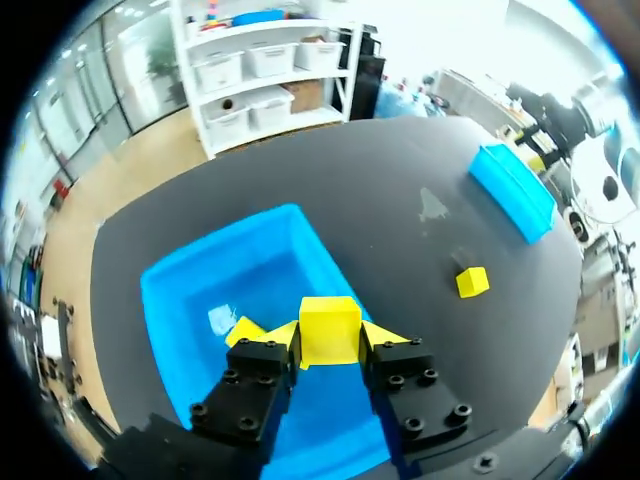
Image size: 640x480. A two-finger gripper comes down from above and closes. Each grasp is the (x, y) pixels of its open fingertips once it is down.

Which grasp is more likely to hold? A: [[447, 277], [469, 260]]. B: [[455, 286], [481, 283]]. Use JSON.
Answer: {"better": "B", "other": "slips"}

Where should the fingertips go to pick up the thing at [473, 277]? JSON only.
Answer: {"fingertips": [[462, 268], [472, 302]]}

